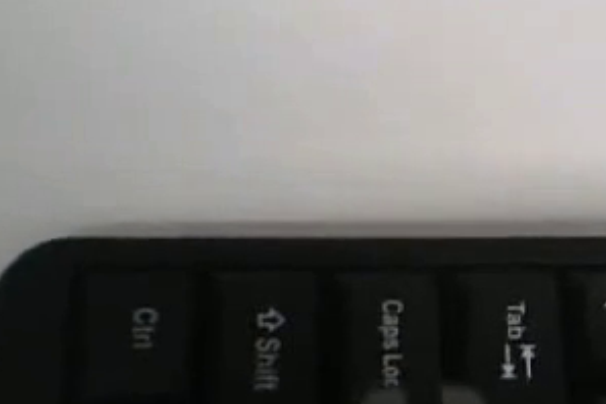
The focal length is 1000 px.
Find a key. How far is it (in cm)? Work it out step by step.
Pixel: (135, 311)
Opposite edges: (136, 272), (136, 398)
Span in the image = 398 - 272 = 126 px
Actual span ≈ 1.9 cm
Distance from the camera = focal length × actual span / span in the image = 1000 × 1.9 / 126 = 15.1 cm
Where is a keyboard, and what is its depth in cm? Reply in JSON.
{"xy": [162, 388], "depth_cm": 14.7}
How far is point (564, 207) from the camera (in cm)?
18.2
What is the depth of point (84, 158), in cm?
17.4
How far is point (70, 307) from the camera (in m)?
0.154
